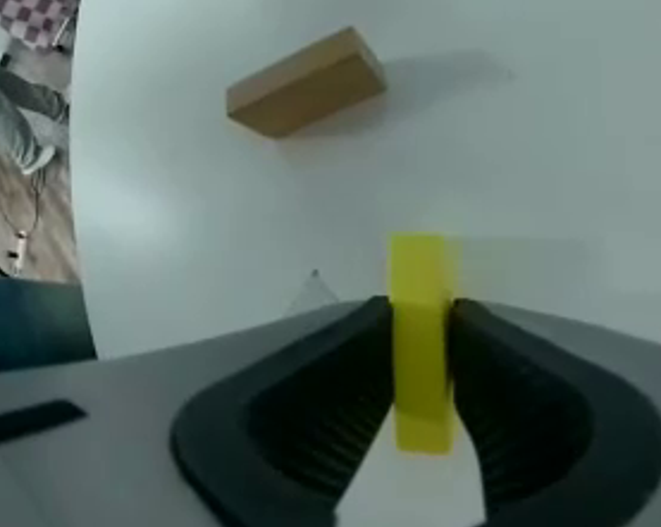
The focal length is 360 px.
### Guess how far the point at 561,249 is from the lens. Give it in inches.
approximately 4.3 inches

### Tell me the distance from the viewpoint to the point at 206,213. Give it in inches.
approximately 7.5 inches

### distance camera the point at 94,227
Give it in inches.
approximately 9.7 inches

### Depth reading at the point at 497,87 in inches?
approximately 4.6 inches

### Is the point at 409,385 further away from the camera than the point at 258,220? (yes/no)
no

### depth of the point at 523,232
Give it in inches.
approximately 4.6 inches

